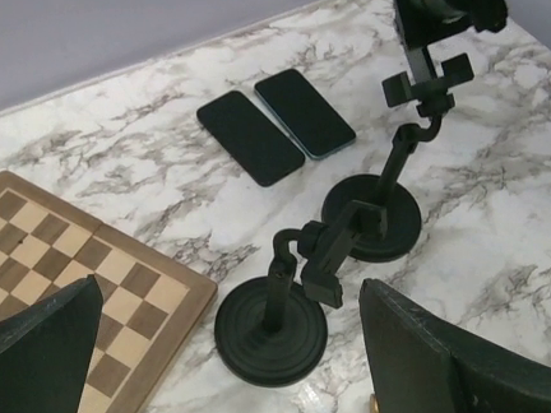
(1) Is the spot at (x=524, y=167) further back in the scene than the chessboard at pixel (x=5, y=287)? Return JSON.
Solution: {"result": true}
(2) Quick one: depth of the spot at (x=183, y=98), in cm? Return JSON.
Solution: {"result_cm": 66.7}
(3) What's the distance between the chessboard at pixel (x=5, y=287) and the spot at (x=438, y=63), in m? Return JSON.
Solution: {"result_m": 0.635}
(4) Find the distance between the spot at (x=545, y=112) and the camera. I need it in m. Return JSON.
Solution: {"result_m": 0.699}
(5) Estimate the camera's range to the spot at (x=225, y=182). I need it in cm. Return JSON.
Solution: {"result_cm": 59.6}
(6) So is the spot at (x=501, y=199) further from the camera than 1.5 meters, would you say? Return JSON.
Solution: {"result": false}
